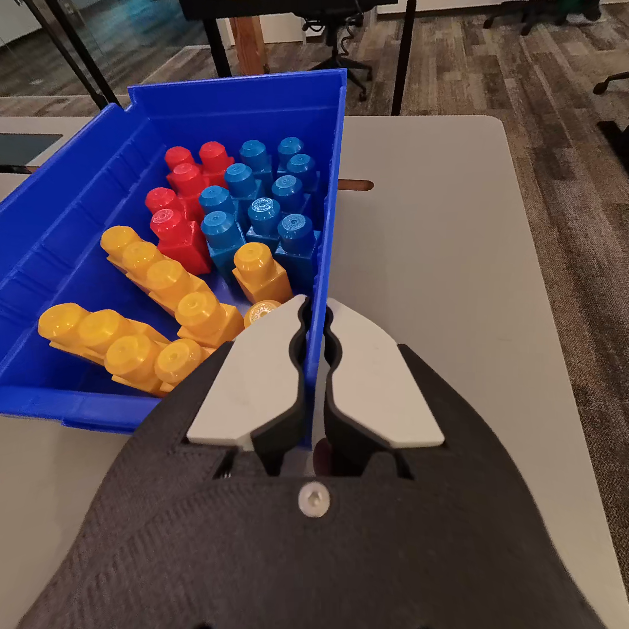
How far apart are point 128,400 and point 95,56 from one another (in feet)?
17.431

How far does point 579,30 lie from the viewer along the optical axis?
244.0 cm

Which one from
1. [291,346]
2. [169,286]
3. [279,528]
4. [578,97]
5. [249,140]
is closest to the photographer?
[279,528]

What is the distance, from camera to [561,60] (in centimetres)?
216.8

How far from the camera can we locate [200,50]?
3.149 meters

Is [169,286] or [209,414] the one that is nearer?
[209,414]

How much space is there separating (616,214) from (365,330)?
6.303 feet

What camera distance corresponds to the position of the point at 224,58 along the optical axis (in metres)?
1.540

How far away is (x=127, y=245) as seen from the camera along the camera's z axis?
196 millimetres

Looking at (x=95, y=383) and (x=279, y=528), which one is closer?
(x=279, y=528)

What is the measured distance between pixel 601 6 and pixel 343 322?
5.018 metres

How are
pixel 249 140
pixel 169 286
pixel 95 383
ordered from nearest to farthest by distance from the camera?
pixel 169 286
pixel 95 383
pixel 249 140

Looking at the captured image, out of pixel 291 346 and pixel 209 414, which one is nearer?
pixel 209 414

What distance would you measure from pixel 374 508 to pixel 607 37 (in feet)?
13.807

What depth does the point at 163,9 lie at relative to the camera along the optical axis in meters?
4.317

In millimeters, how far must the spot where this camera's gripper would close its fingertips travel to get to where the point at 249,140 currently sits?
199

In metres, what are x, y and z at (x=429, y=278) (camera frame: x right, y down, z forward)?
(0.101, -0.031, 0.233)

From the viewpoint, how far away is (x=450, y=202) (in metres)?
0.280

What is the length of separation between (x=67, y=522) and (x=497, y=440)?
0.243 metres

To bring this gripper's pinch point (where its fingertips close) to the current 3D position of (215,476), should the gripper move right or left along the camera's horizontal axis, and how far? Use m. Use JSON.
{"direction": "left", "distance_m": 0.022}

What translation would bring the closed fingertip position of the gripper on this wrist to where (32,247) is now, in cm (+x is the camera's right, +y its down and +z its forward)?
(-19.1, -3.8, 3.4)

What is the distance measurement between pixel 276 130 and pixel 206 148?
0.070 m

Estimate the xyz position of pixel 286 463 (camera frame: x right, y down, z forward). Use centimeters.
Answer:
(-1.8, 9.6, 17.1)

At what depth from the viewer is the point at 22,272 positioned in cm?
17.2

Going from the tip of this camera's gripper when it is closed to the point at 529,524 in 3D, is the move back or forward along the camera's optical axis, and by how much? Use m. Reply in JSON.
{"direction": "back", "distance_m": 0.094}

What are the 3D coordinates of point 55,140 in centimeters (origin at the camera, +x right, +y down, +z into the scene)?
(-44.1, -29.7, 44.9)

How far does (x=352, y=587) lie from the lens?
1.59 inches
